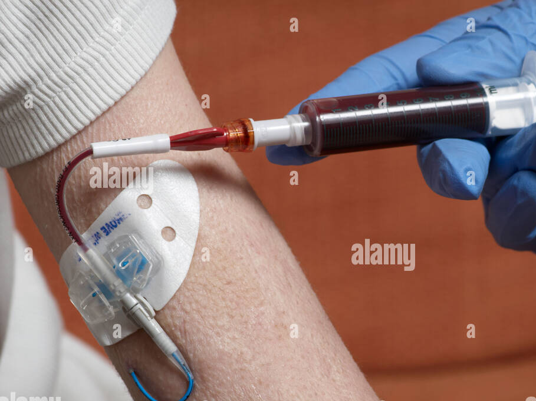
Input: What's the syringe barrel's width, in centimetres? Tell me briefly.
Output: The syringe barrel is approximately 1.7 centimeters in width.
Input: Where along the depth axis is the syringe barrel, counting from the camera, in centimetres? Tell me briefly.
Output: Looking through the camera, the syringe barrel is about 31.8 centimeters away.
